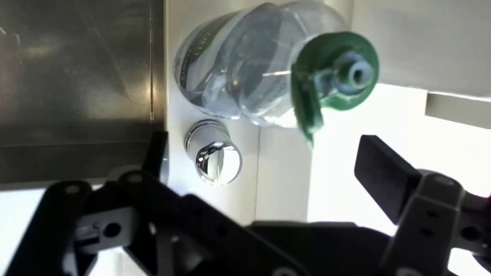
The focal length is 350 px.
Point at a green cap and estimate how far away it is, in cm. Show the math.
Position in the image: (335, 67)
Endpoints: (301, 51), (352, 108)
Apparent size = sqrt((352 - 301)^2 + (108 - 51)^2) = 76 px
Actual size ≈ 2.7 cm
Distance from the camera = focal length * actual size / apparent size = 350 * 2.7 / 76 = 12.4 cm
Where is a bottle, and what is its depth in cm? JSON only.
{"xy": [273, 62], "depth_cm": 14.7}
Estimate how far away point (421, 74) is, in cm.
19.7
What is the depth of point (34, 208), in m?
0.33
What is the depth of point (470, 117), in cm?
25.3
